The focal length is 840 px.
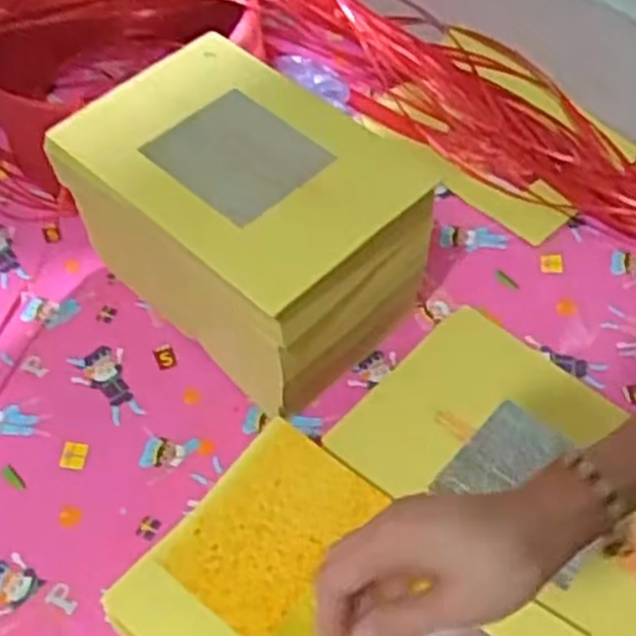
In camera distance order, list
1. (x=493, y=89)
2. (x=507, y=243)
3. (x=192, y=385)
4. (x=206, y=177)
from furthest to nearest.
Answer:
(x=493, y=89), (x=507, y=243), (x=192, y=385), (x=206, y=177)

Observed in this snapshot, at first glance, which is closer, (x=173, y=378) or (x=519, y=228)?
(x=173, y=378)

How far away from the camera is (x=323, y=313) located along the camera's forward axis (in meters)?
0.546

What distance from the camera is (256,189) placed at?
578mm

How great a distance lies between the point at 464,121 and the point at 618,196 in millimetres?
167

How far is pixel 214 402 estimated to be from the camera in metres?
0.665

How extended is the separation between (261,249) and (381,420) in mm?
148

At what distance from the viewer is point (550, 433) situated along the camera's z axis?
0.580 m

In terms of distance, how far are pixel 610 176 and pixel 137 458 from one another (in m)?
0.478

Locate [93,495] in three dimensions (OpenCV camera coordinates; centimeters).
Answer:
(-16.6, 13.1, 62.3)

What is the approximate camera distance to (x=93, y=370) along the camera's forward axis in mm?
684

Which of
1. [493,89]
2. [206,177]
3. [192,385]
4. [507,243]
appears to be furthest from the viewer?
[493,89]

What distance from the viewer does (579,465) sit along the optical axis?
38.2cm

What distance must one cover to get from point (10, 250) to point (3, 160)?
0.416 ft

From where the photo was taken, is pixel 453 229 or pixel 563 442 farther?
pixel 453 229

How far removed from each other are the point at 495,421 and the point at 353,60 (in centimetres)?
44.3

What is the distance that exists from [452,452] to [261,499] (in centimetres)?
14.3

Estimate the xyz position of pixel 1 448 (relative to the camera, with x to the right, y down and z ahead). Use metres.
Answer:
(-0.242, 0.100, 0.644)

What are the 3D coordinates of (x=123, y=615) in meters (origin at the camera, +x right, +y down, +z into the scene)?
(-0.113, 0.172, 0.488)

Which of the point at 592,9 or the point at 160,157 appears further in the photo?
the point at 592,9

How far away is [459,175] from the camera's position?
2.558 feet

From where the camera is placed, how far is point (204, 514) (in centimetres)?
51.8

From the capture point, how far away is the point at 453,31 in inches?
33.93
